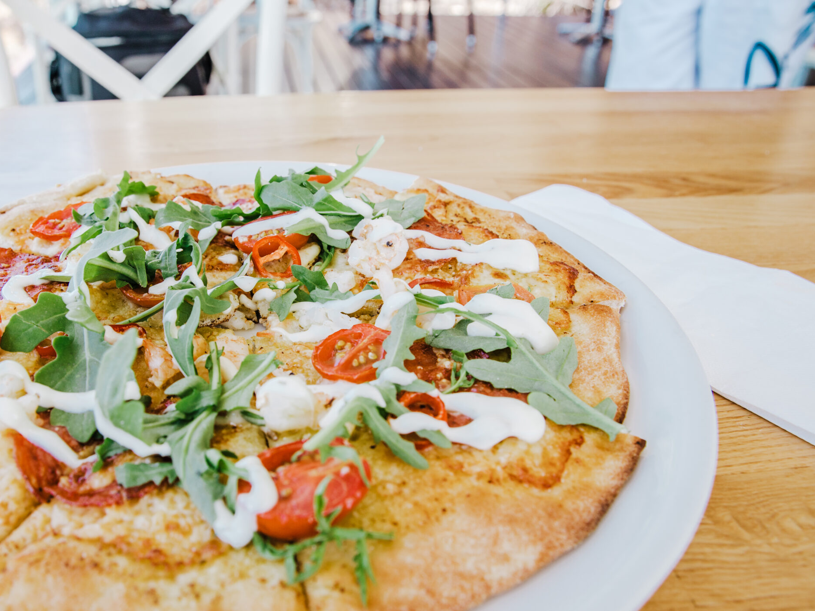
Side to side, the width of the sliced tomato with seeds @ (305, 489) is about 30mm.
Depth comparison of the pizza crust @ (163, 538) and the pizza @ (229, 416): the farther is the pizza.
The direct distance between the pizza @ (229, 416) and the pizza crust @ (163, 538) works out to 56mm.
